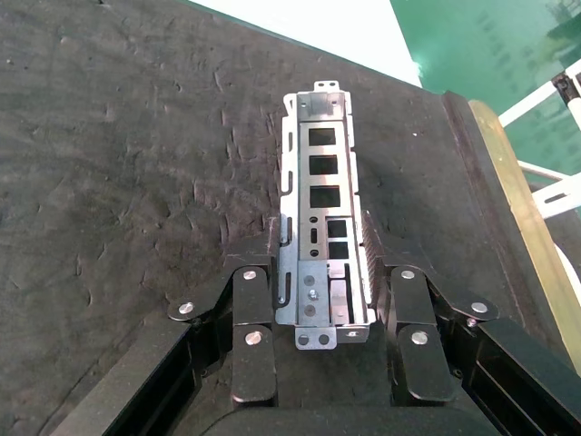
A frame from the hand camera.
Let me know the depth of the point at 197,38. 0.212 m.
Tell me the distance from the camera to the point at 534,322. 0.244 m.
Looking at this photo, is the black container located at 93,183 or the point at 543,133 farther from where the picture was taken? The point at 543,133.
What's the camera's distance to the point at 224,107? 0.200 m.
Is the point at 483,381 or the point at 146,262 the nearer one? The point at 483,381.
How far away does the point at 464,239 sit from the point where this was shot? 0.253 m.
